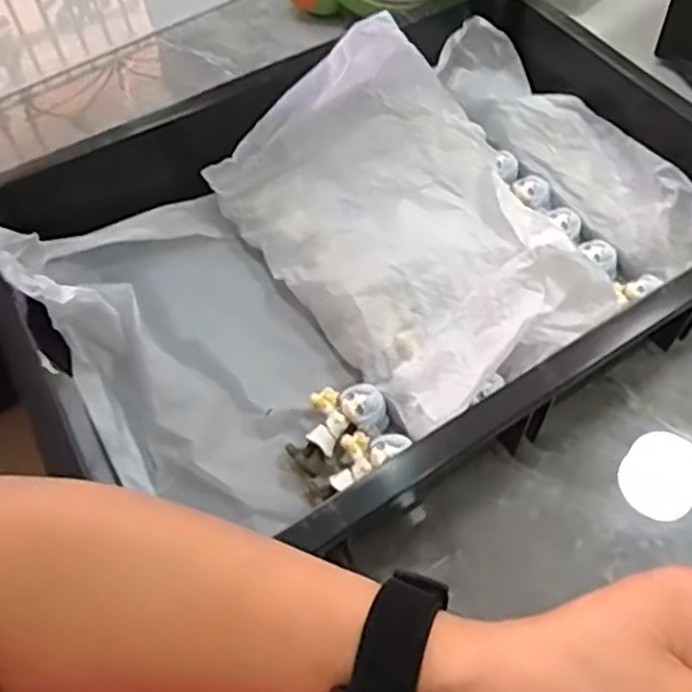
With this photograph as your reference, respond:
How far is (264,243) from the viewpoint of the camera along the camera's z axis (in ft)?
1.68

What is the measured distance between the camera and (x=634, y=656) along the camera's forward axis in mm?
223

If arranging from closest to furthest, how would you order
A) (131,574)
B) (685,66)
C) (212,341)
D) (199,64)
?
1. (131,574)
2. (212,341)
3. (685,66)
4. (199,64)

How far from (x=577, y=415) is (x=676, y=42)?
36.7 centimetres

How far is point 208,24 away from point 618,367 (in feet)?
1.78

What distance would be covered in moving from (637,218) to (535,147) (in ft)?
0.32

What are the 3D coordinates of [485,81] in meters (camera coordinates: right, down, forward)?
(0.114, -0.217, 0.558)

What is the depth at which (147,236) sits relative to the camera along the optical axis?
0.54 m

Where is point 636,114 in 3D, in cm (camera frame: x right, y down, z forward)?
(22.2, -17.7, 51.9)

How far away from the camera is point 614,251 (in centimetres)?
47.0

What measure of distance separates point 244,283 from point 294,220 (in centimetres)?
5.8

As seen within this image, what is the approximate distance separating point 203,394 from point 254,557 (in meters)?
0.20

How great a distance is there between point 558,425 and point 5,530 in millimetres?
306

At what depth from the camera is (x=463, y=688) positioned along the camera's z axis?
235 millimetres

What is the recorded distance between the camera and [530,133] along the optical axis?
521mm

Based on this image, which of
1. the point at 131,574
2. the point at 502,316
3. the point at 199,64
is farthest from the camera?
the point at 199,64

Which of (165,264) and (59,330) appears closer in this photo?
(59,330)

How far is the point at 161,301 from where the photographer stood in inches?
19.69

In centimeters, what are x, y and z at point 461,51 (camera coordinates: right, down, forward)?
(9.5, -24.4, 56.0)

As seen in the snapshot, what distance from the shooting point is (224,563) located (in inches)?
10.56

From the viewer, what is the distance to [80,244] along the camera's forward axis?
1.684 ft

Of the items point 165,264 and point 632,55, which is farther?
point 632,55

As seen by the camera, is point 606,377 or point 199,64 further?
point 199,64
